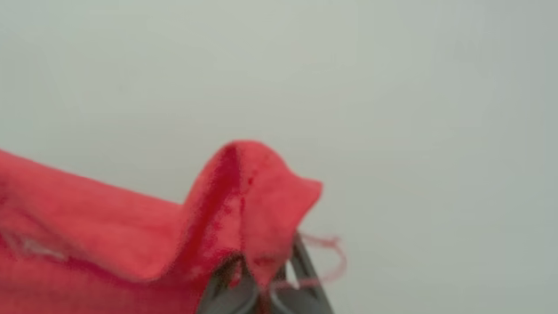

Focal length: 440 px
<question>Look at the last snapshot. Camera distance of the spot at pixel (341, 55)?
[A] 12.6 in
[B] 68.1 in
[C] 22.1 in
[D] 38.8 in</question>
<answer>C</answer>
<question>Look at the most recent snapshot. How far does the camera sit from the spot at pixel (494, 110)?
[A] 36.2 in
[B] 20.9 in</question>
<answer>B</answer>
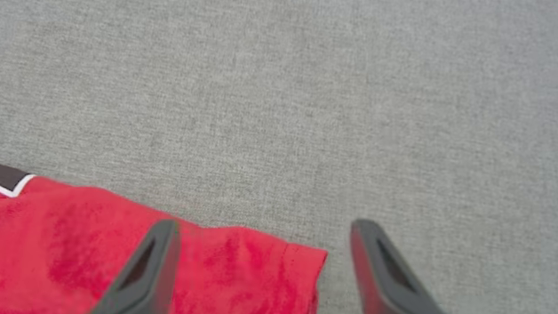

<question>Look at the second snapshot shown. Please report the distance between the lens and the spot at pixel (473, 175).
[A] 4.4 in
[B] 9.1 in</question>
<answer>B</answer>
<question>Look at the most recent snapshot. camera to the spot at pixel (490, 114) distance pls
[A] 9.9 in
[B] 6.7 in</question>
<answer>A</answer>
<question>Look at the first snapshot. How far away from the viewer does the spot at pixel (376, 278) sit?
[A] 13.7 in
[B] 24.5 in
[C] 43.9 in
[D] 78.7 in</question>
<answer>B</answer>
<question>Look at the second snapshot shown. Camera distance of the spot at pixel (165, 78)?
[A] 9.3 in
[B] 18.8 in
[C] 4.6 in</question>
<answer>A</answer>
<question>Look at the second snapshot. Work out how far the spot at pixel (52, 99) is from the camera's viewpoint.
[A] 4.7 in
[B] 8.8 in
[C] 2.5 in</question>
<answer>B</answer>
